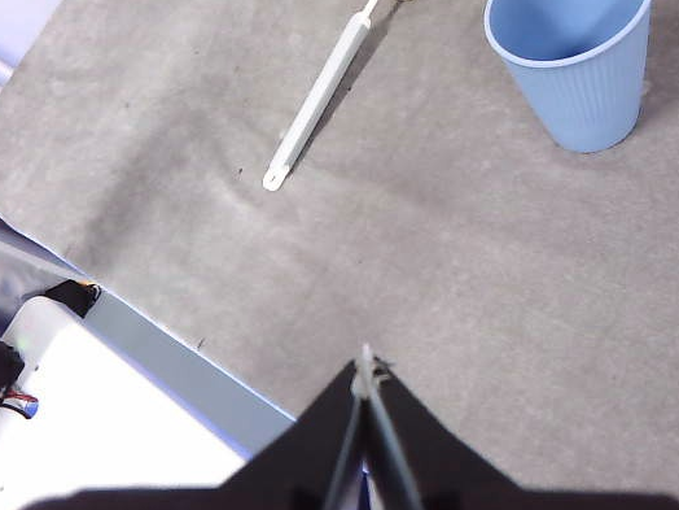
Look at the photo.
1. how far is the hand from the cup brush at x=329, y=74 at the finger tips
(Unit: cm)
Approximately 41.2 cm.
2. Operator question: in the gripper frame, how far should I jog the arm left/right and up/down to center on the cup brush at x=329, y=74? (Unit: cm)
3.1 cm to the left, 4.1 cm up.
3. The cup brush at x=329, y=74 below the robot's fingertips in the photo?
No.
